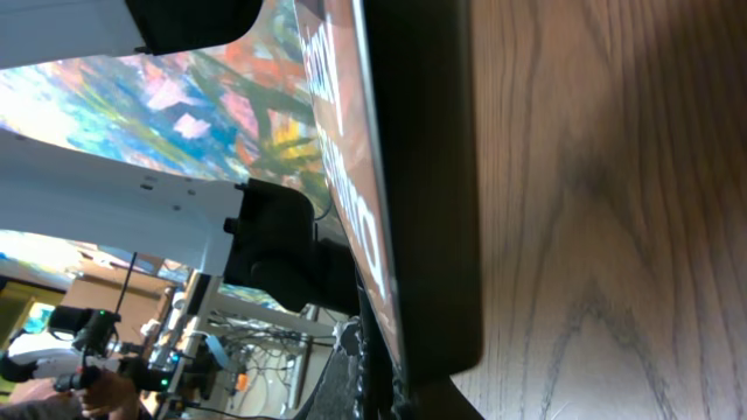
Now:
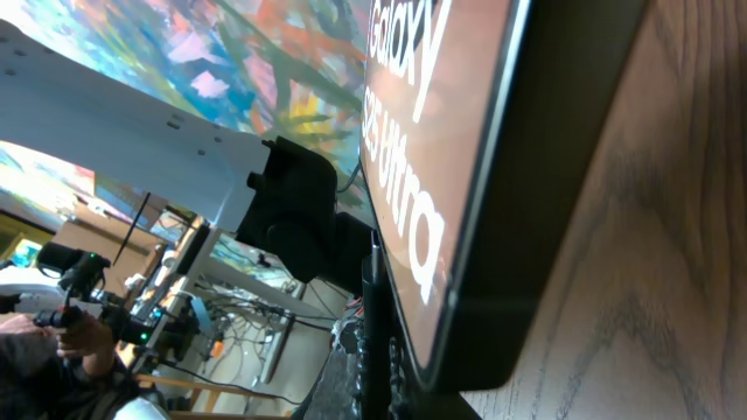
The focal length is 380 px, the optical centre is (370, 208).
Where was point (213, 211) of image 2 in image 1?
[197, 260]
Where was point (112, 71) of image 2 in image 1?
[96, 128]
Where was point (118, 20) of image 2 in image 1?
[94, 79]
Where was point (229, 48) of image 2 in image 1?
[204, 89]
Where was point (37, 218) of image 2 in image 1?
[46, 280]
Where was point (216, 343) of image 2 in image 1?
[240, 376]
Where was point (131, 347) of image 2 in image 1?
[153, 394]
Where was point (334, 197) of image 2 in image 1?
[311, 226]
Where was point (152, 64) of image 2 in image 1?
[133, 115]
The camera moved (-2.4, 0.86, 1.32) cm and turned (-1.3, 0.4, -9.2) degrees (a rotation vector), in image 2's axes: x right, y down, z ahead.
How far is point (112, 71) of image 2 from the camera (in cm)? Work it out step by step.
Match in image 1: (96, 128)
Lens distortion: small
Without the rotation = (96, 128) rotated by (1.3, -0.4, 9.2) degrees = (107, 75)
Shift in x = 107 − 112 = -5 px, too small to triangulate
Depth ≈ 125.7 cm
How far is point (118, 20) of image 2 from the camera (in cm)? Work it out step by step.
Match in image 1: (94, 79)
Lens distortion: small
Without the rotation = (94, 79) rotated by (1.3, -0.4, 9.2) degrees = (113, 25)
Shift in x = 113 − 118 = -5 px, too small to triangulate
Depth ≈ 103.9 cm
